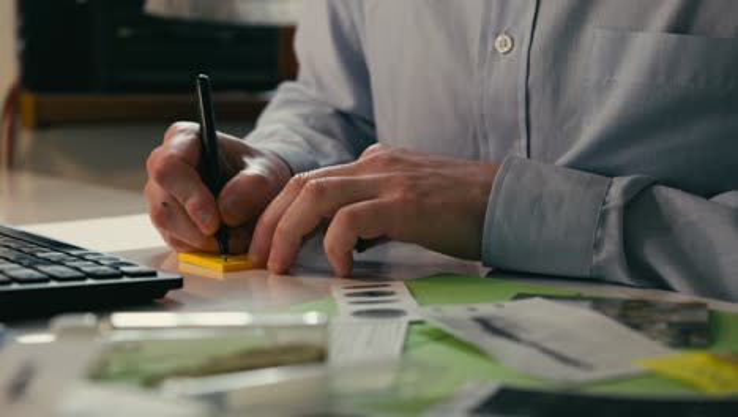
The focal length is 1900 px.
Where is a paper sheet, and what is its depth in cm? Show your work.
Location: (549, 340)
Opposite edges: (426, 318), (672, 353)
Apparent size = sqrt((672 - 426)^2 + (353 - 318)^2) = 248 px
Real size: about 13.2 cm
Distance = focal length * real size / apparent size = 1900 * 13.2 / 248 = 101.1 cm
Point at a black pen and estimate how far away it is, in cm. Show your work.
Location: (210, 154)
Opposite edges: (201, 75), (224, 261)
Apparent size = sqrt((224 - 201)^2 + (261 - 75)^2) = 187 px
Real size: about 12.9 cm
Distance = focal length * real size / apparent size = 1900 * 12.9 / 187 = 131.1 cm
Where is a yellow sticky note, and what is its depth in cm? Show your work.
Location: (218, 261)
Opposite edges: (178, 256), (254, 266)
Apparent size = sqrt((254 - 178)^2 + (266 - 256)^2) = 77 px
Real size: about 5.1 cm
Distance = focal length * real size / apparent size = 1900 * 5.1 / 77 = 125.8 cm
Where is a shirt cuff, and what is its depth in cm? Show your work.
Location: (543, 218)
Opposite edges: (483, 240), (606, 193)
Apparent size = sqrt((606 - 483)^2 + (240 - 193)^2) = 132 px
Real size: about 8.5 cm
Distance = focal length * real size / apparent size = 1900 * 8.5 / 132 = 122.3 cm
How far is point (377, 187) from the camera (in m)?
1.238
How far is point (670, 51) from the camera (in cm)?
130.7
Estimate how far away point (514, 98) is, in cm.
139.1
